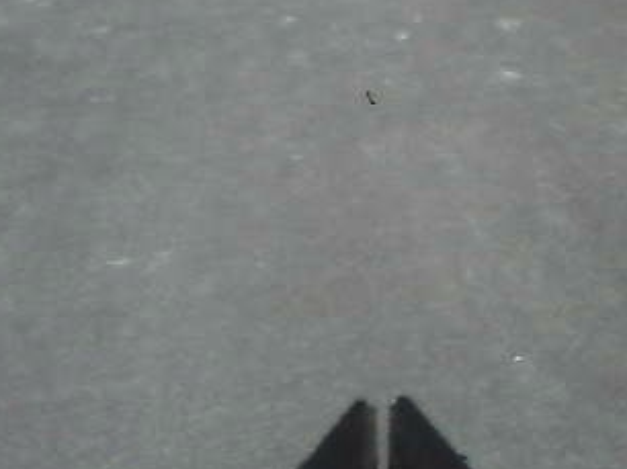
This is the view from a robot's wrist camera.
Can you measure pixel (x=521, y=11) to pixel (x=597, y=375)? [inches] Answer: ~12.6 inches
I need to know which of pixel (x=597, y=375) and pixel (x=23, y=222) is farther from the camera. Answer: Pixel (x=23, y=222)
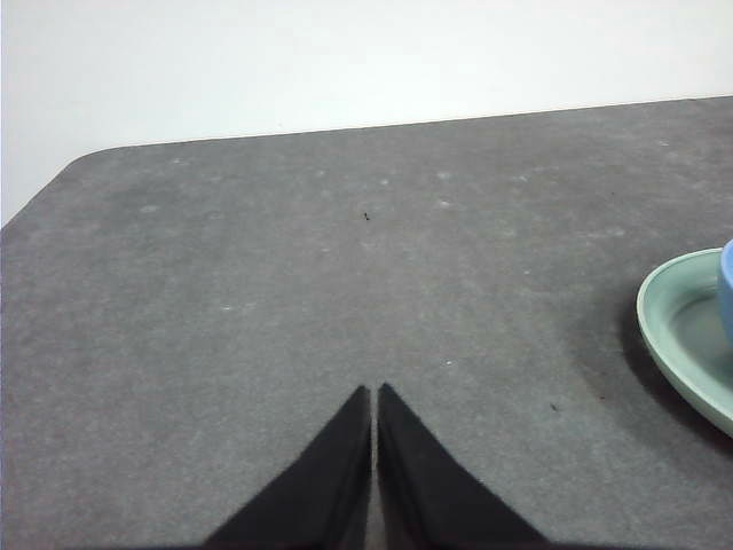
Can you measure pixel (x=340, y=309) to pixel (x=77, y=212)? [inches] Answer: ~12.6 inches
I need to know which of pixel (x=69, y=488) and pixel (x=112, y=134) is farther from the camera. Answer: Pixel (x=112, y=134)
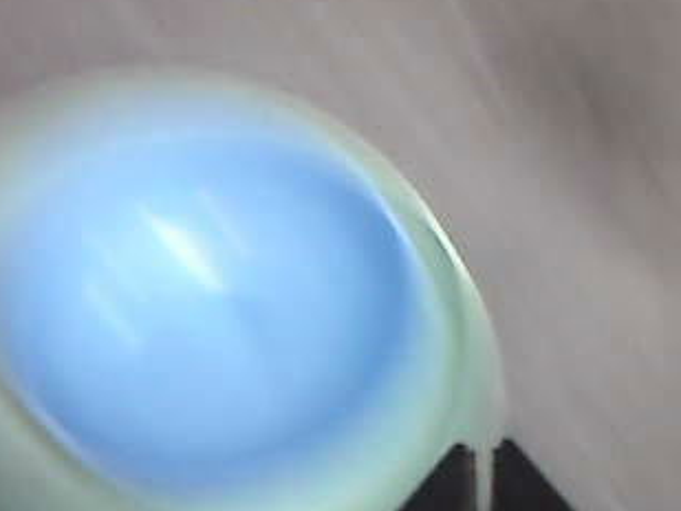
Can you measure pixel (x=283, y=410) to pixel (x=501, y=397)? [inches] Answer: ~3.5 inches
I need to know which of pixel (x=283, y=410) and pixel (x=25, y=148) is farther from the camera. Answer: Pixel (x=25, y=148)
